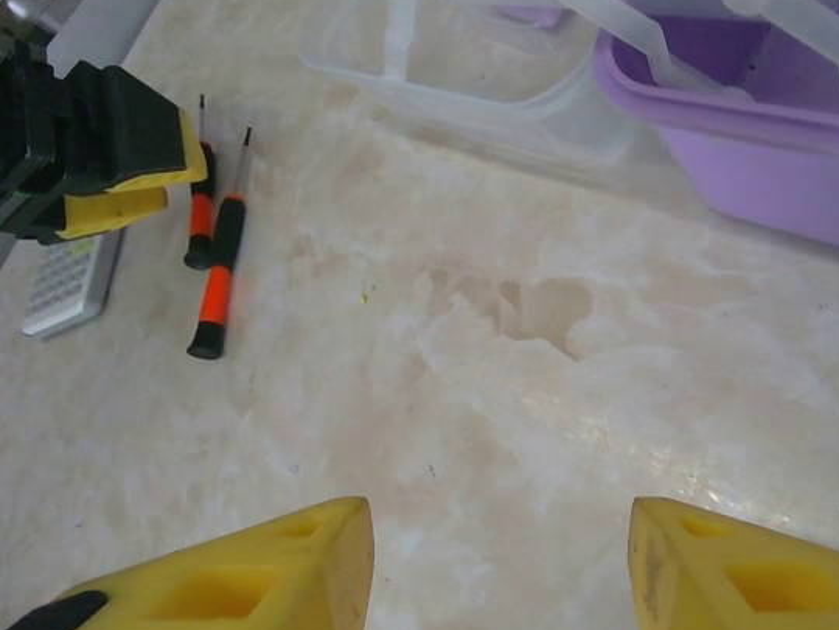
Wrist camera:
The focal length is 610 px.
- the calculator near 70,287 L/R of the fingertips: left
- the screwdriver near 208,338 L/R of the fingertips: left
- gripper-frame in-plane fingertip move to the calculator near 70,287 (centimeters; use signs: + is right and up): (-27.9, -9.4)
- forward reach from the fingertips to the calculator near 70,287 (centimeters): 29.2
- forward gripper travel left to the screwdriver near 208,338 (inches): 7.8
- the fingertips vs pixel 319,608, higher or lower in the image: higher
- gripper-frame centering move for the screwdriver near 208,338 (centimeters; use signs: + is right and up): (-14.5, -8.0)
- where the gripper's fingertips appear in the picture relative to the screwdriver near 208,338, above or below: below
